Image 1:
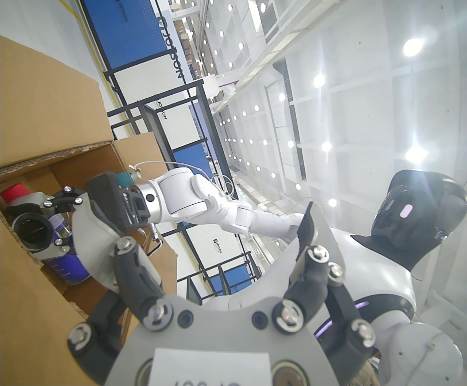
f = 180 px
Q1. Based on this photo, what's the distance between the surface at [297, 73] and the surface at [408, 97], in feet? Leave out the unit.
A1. 9.1

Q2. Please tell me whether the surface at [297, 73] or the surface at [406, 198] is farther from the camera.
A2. surface at [297, 73]

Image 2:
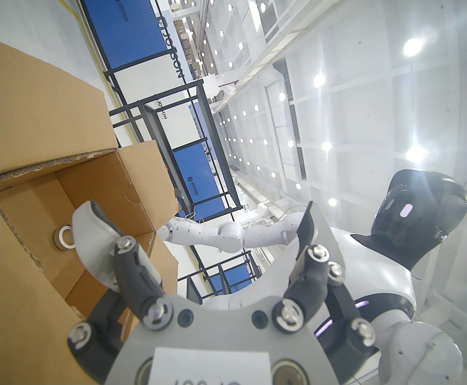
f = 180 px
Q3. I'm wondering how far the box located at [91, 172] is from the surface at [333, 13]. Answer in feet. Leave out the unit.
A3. 18.5

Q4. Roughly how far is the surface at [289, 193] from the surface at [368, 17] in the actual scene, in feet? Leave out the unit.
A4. 16.7

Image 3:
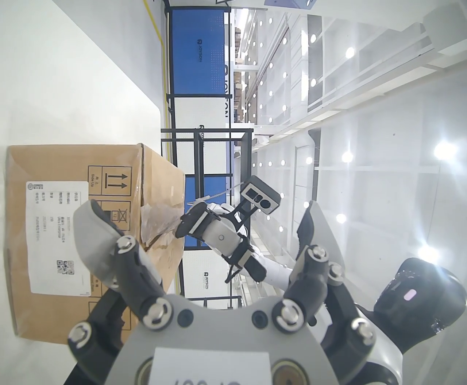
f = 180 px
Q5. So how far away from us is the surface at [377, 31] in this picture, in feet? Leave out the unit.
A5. 10.1

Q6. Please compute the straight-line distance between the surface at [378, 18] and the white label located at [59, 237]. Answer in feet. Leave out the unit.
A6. 16.1

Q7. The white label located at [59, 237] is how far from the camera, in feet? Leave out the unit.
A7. 0.6

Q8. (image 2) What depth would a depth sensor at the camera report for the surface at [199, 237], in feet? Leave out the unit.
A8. 2.5

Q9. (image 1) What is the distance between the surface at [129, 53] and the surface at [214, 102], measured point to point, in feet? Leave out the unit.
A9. 18.3

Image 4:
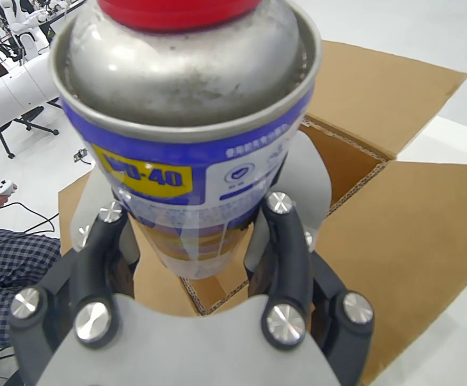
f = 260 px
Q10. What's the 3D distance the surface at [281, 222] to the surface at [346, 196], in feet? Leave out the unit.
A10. 0.7

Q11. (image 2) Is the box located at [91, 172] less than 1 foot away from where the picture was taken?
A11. no

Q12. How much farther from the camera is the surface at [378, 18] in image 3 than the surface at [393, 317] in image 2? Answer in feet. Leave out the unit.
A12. 7.6

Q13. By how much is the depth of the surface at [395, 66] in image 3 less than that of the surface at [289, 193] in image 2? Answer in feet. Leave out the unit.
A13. 11.9

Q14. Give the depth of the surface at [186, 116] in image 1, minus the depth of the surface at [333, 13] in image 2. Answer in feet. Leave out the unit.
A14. -1.9

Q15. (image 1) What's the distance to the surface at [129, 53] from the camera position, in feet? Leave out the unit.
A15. 7.8

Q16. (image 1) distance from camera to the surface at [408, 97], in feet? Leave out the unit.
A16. 10.0

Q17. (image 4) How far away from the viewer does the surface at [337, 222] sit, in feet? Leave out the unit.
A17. 0.8

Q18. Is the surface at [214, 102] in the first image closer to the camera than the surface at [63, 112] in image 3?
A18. no

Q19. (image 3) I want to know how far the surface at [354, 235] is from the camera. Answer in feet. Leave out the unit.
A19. 14.9

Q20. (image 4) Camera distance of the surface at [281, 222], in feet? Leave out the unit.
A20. 0.3

